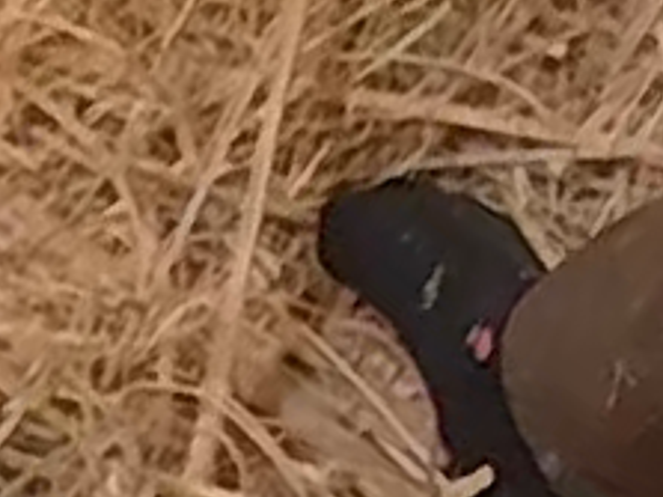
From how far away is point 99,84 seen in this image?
85.9 cm

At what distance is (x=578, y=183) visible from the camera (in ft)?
2.900

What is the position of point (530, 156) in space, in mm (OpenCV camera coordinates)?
(102, -47, 878)

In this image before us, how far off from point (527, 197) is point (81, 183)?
227mm

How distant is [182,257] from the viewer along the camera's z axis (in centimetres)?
84.4

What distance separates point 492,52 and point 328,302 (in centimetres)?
15.3

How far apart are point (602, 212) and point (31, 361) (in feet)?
1.045

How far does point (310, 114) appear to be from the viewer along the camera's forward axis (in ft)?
2.850

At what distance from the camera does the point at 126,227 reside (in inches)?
33.26

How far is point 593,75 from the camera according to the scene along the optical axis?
897mm

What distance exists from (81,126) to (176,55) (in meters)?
0.059

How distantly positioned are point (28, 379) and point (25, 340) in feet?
0.066

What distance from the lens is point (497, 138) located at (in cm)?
87.6

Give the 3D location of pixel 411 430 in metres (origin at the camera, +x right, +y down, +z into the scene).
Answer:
(0.038, 0.085, 0.811)

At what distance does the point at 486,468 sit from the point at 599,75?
24.8 centimetres

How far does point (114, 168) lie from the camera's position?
84.5 cm

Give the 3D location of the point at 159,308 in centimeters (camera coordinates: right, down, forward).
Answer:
(-7.4, 2.5, 74.1)

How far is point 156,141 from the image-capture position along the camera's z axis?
0.850 m
